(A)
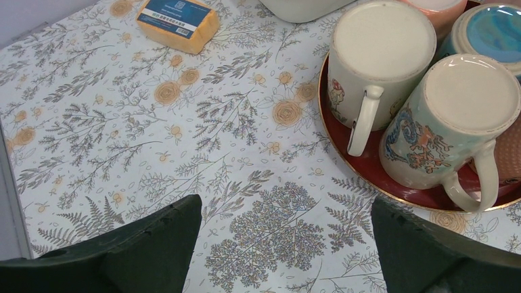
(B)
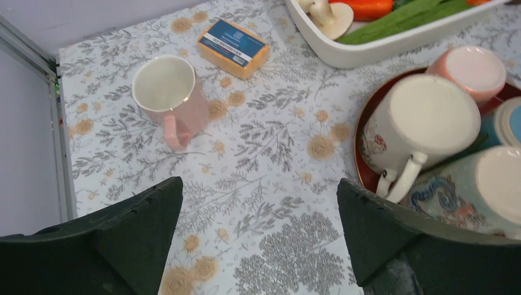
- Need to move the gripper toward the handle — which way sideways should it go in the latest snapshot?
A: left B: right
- A: left
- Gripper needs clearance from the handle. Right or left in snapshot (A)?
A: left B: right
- A: left
